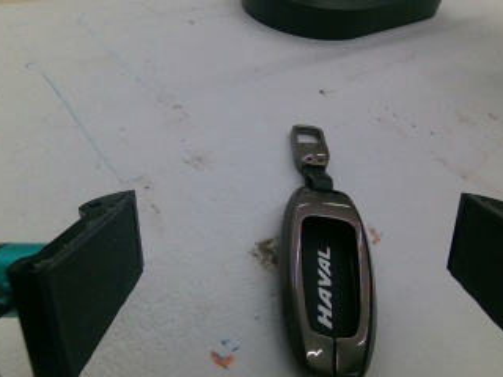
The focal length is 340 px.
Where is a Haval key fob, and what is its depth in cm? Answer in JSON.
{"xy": [326, 277], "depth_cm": 15.0}
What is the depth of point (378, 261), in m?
0.172
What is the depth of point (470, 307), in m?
0.162
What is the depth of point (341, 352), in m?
0.127
